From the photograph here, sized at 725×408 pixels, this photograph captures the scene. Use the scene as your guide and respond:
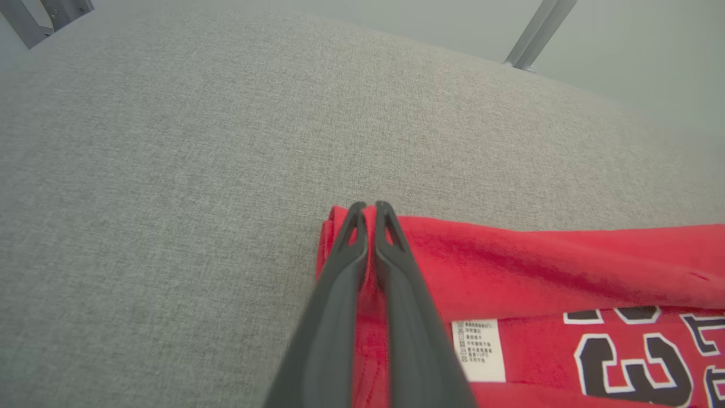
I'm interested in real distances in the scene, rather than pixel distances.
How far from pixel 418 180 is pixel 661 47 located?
2.694 ft

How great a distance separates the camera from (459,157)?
0.210 metres

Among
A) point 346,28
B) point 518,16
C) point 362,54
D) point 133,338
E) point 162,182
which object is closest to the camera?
point 133,338

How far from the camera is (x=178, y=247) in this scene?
5.41 inches

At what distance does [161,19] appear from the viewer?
25.5 cm

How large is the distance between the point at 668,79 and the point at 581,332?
2.877 feet

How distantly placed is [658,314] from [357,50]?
31.8cm

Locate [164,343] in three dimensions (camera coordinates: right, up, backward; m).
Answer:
(-0.088, -0.066, -0.116)

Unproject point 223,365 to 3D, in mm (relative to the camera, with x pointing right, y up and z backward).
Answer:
(-61, -75, -116)

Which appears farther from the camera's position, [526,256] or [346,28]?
[346,28]

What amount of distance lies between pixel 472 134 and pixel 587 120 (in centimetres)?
16.8

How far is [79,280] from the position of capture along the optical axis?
12.1 cm

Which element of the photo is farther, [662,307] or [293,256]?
[662,307]

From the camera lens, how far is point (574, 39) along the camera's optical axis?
60.1cm

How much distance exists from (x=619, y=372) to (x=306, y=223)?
0.640 ft

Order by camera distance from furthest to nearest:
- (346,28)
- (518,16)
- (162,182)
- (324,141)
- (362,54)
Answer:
(518,16) → (346,28) → (362,54) → (324,141) → (162,182)

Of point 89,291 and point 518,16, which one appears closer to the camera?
point 89,291

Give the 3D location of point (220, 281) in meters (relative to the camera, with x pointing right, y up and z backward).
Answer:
(-0.070, -0.044, -0.133)

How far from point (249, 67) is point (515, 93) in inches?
10.43

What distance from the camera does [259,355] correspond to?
0.121 metres

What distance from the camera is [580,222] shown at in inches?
7.78

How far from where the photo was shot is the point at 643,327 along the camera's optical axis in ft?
0.535

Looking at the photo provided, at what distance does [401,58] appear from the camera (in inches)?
11.33
